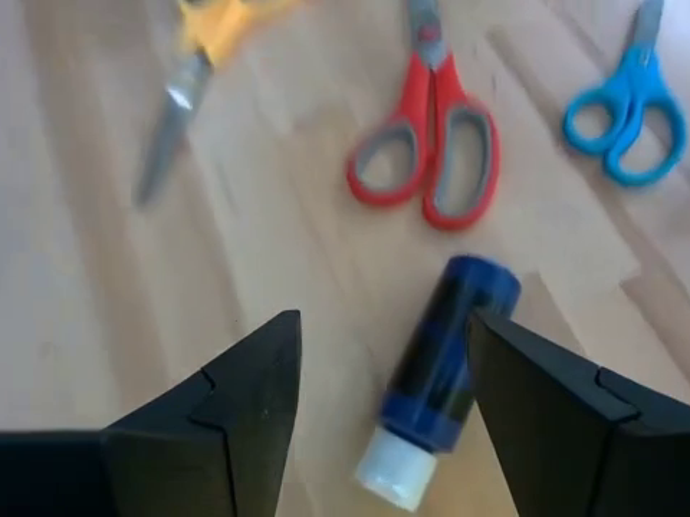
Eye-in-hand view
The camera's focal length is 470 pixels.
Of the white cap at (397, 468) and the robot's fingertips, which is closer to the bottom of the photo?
the white cap at (397, 468)
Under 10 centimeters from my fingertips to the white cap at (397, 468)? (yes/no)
yes
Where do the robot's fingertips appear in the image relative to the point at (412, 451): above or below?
above
